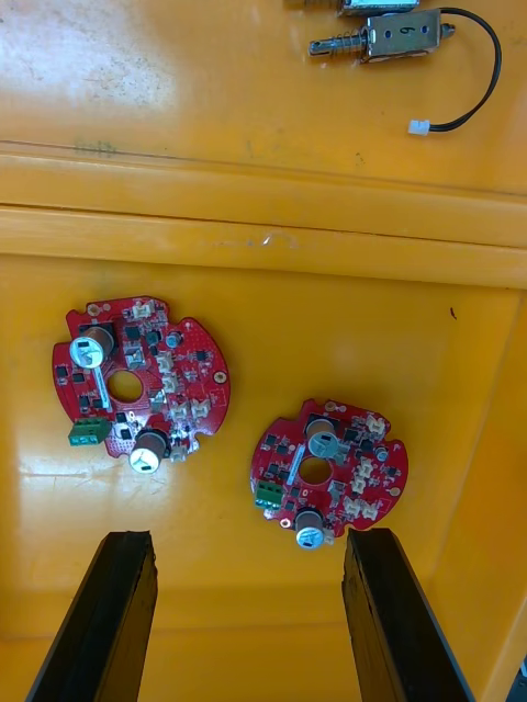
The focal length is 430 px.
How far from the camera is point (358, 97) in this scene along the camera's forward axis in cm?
19.3

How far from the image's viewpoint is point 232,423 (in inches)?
9.69

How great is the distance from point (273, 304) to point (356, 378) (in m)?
0.07

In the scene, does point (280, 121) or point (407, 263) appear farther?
point (280, 121)

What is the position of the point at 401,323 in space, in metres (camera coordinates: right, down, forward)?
(0.081, -0.009, 0.234)

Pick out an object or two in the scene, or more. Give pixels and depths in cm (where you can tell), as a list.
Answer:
- bin [331,319]: 23.0 cm
- black cable [499,66]

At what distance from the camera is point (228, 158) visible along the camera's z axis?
0.643ft

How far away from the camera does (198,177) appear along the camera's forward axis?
0.451 ft

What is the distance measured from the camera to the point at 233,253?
147 mm

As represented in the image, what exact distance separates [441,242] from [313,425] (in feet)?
0.40

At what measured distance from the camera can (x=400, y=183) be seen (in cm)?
20.8

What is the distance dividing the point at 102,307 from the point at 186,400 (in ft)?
0.20

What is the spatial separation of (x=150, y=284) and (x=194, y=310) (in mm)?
25

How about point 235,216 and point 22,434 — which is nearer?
point 235,216

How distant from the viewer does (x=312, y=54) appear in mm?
181

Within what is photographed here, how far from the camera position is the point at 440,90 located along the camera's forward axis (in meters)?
0.20

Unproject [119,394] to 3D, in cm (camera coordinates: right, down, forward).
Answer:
(-7.1, 2.9, 22.8)
